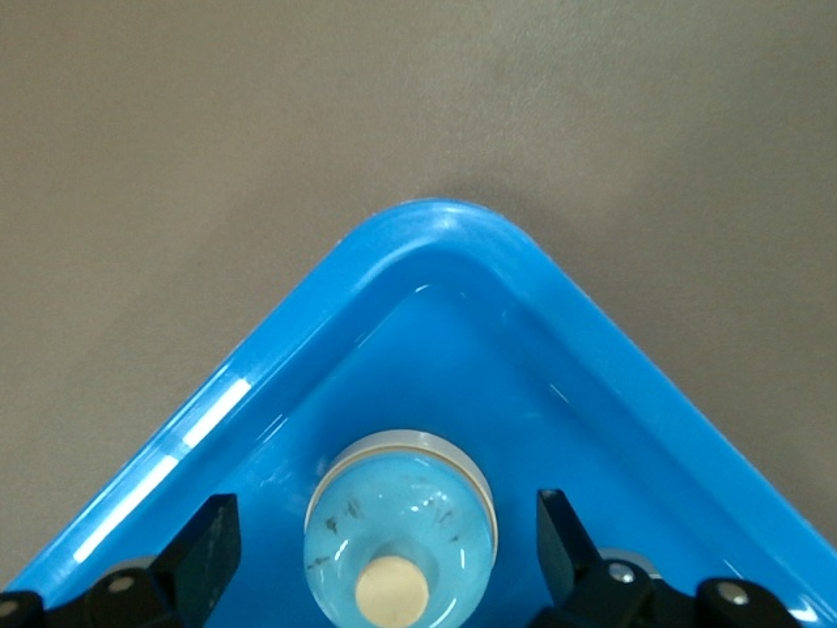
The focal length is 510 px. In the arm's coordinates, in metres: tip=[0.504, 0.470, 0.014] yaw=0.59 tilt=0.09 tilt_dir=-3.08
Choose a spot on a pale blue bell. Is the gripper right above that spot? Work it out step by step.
Pale blue bell: pixel (402, 529)
Spot straight below the gripper: (387, 500)
Error right in the picture: about 0.006 m
Error up in the picture: about 0.001 m
Picture right, in the arm's axes = (cos(yaw), sin(yaw)) = (cos(0.59), sin(0.59)) = (0.831, 0.556)
Picture up, in the arm's axes = (-sin(yaw), cos(yaw)) = (-0.556, 0.831)
Move = error right * picture right + error up * picture up = 0.006 * (0.831, 0.556) + 0.001 * (-0.556, 0.831) = (0.004, 0.004) m
Target = tip + move = (0.504, 0.470) + (0.004, 0.004) = (0.508, 0.474) m
Distance to move = sqrt(0.004^2 + 0.004^2) = 0.006 m
Lined up (within 0.02 m)? 0.006 < 0.02, so yes
